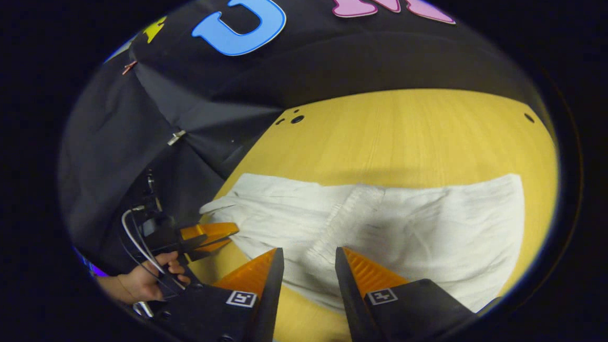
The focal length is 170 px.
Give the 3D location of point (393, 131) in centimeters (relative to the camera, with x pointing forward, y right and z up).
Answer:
(35.3, 21.2, 11.1)

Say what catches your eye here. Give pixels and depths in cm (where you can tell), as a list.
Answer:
- ribbed waistband (345, 217)
- white cotton trousers (390, 222)
- yellow wooden counter (416, 133): 31.2 cm

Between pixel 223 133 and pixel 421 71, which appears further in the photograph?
pixel 223 133

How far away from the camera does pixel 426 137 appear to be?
28.9 cm

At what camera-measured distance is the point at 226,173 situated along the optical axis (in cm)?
87.5

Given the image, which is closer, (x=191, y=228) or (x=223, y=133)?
(x=191, y=228)

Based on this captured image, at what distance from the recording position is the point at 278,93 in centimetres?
52.8

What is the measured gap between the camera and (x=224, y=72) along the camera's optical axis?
0.429 metres

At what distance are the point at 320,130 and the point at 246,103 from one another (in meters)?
0.310

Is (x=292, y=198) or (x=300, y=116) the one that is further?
(x=300, y=116)

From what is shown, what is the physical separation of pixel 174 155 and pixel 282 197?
2.310ft

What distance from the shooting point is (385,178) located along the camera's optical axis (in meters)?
0.275

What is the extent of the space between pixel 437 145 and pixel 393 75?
11.43 inches

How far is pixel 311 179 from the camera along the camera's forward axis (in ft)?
1.207

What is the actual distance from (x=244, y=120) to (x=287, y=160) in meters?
0.333

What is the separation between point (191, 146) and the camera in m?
0.702

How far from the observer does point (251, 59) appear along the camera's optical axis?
0.396m

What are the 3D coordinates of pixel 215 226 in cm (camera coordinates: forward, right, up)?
(28.8, -17.9, -12.3)
